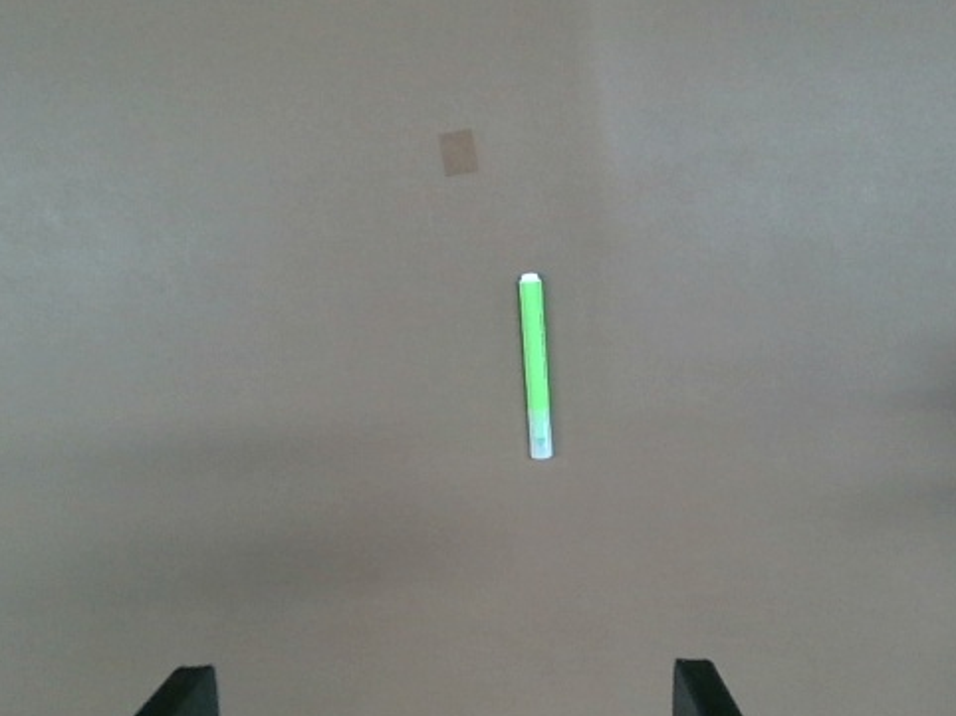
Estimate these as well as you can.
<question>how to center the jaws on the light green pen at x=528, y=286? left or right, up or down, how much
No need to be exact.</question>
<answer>0.03 m to the right, 0.10 m up</answer>
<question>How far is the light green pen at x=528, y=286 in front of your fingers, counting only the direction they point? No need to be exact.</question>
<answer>about 0.39 m</answer>
